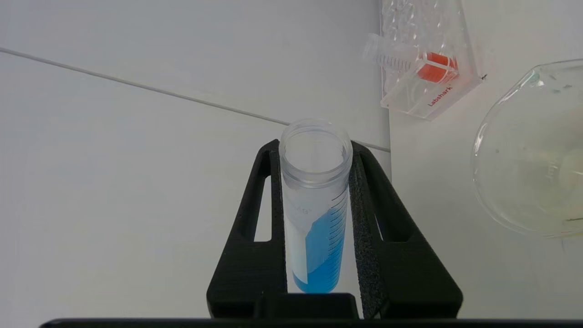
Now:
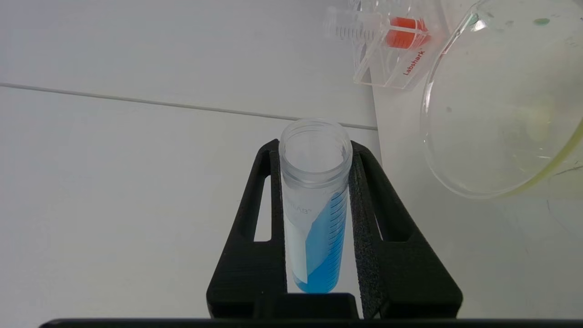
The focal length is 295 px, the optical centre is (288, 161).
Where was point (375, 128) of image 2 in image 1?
[388, 150]
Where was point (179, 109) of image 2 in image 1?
[205, 106]
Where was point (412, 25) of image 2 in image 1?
[445, 62]
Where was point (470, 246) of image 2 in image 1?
[477, 273]
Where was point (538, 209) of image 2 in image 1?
[550, 248]
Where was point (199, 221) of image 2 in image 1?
[216, 219]
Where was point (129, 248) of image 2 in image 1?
[145, 237]
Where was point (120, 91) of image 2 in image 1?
[150, 81]
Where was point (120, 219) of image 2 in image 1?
[139, 208]
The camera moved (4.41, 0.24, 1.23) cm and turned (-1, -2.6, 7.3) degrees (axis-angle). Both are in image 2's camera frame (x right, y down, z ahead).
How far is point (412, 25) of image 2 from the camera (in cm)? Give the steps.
Match in image 1: (445, 62)
Lens distortion: small
Without the rotation = (445, 62) rotated by (1, 2.6, -7.3) degrees = (449, 33)
Shift in x = 449 - 412 = 37 px
Pixels from centre = 449 - 288 = 161 px
Depth = (focal length * move right - pixels from centre * move ahead) / shift = (295 * 4.41 - 161 * 1.23) / 37 = (1300.95 - 198.03) / 37 = 1102.92 / 37 = 29.8 cm
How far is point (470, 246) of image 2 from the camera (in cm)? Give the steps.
Match in image 1: (477, 273)
Lens distortion: small
Without the rotation = (477, 273) rotated by (1, 2.6, -7.3) degrees = (508, 244)
Shift in x = 508 - 470 = 38 px
Pixels from centre = 508 - 288 = 220 px
Depth = (focal length * move right - pixels from centre * move ahead) / shift = (295 * 4.41 - 220 * 1.23) / 38 = (1300.95 - 270.6) / 38 = 1030.35 / 38 = 27.1 cm
